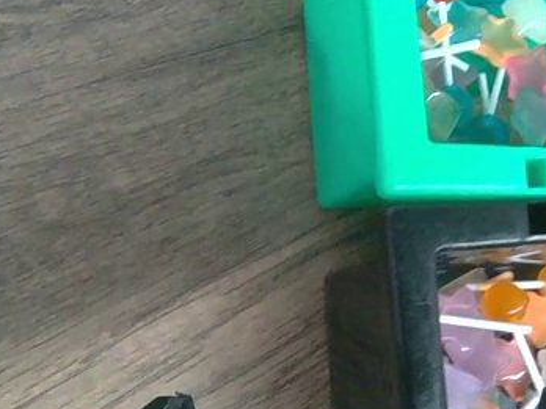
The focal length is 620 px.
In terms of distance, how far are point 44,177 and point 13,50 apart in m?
0.037

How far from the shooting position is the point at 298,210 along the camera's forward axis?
0.634ft

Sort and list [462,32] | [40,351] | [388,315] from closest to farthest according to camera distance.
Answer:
[388,315], [40,351], [462,32]

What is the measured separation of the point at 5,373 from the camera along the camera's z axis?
171 millimetres

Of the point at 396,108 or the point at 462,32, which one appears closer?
the point at 396,108

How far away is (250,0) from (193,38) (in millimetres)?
23

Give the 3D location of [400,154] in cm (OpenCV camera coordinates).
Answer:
(2.4, -1.0, 11.5)

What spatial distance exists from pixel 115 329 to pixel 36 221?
0.036 meters

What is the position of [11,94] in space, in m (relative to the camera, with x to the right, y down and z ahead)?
(-0.072, -0.031, 0.182)

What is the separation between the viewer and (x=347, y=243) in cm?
19.5

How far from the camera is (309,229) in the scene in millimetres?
193

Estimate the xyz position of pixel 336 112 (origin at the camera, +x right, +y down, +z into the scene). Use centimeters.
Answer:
(1.7, -2.5, 16.4)

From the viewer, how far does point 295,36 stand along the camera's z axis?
20.2cm

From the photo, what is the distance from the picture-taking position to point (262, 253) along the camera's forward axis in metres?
0.189

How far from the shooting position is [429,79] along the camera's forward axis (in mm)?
193

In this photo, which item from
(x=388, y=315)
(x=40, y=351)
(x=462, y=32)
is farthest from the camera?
(x=462, y=32)

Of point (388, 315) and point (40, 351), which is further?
point (40, 351)

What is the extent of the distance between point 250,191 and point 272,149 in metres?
0.015

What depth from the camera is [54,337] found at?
0.572ft

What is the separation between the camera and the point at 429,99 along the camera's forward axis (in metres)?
0.192

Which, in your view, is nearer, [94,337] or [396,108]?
[396,108]

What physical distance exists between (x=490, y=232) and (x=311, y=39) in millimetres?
99

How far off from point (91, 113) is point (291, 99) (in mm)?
59
